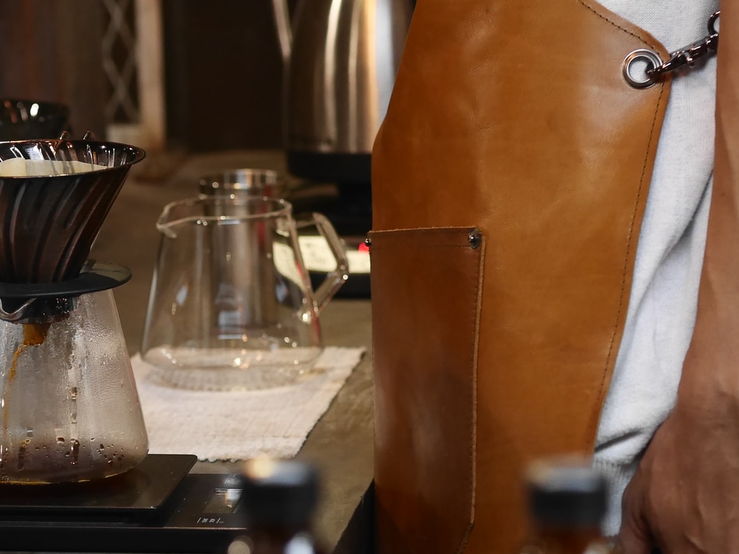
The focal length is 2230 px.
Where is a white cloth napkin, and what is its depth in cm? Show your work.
Pixel: (240, 413)
Edge pixels: (147, 427), (337, 391)
Span in pixels = √((337 - 147)² + (427 - 391)²) = 193 px
Real span ≈ 12.6 cm
Depth = focal length × real span / span in pixels = 2230 × 12.6 / 193 = 145.6 cm
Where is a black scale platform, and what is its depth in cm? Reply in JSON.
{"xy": [87, 511], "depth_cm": 119.0}
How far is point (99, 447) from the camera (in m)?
1.219
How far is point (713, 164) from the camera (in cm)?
119.1
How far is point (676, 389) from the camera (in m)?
1.207
